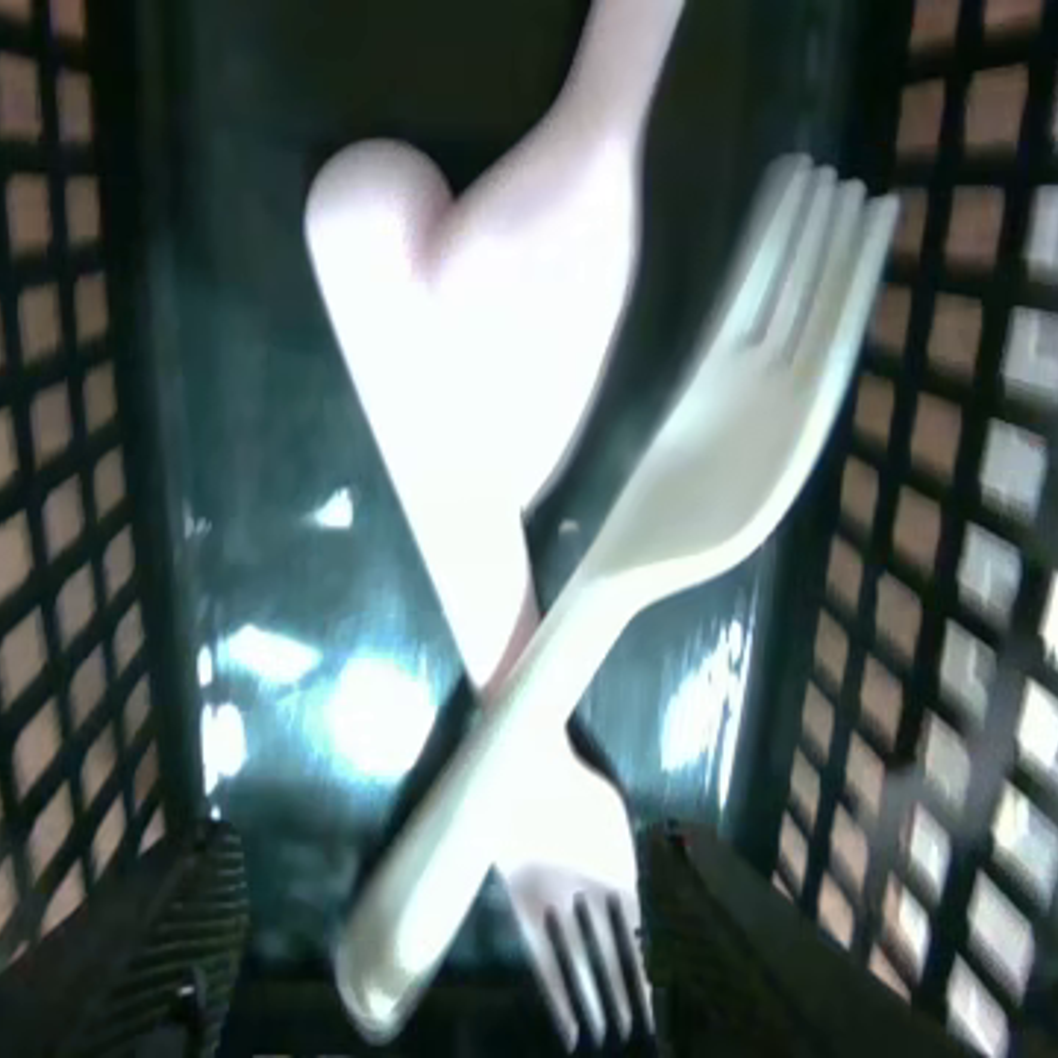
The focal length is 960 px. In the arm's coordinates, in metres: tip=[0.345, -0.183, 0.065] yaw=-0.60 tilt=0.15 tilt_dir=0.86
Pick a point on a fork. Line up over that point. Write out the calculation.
Fork: at (727, 459)
Where the gripper would land: (413, 608)
Offset right in the picture ≈ 0.048 m
Offset up in the picture ≈ 0.027 m
Picture right, in the arm's axes = (cos(yaw), sin(yaw)) = (cos(-0.60), sin(-0.60)) = (0.825, -0.565)
Picture up, in the arm's axes = (-sin(yaw), cos(yaw)) = (0.565, 0.825)
Move = offset right * picture right + offset up * picture up = 0.048 * (0.825, -0.565) + 0.027 * (0.565, 0.825) = (0.055, -0.005) m
Target = tip + move = (0.345, -0.183) + (0.055, -0.005) = (0.400, -0.188) m
Distance to move = sqrt(0.055^2 + (-0.005)^2) = 0.055 m
Lined up to begin with (within 0.02 m)? 0.055 >= 0.02, so no
